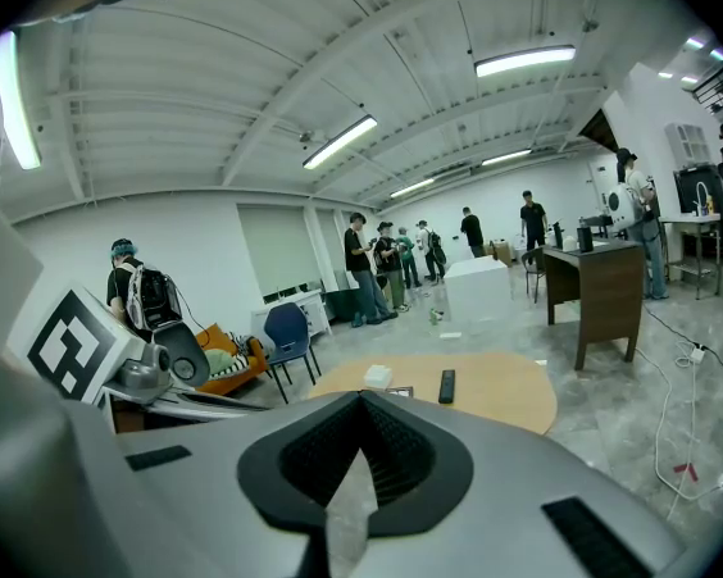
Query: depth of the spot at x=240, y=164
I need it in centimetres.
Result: 198.1 centimetres
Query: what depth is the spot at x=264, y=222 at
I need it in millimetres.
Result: 3203 millimetres
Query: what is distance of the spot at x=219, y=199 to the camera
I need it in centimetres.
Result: 238.3 centimetres
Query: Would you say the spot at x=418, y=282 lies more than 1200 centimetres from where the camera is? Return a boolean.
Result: false
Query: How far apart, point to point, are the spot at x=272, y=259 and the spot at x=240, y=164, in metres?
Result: 1.667 metres
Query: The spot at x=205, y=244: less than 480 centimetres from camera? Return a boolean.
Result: true
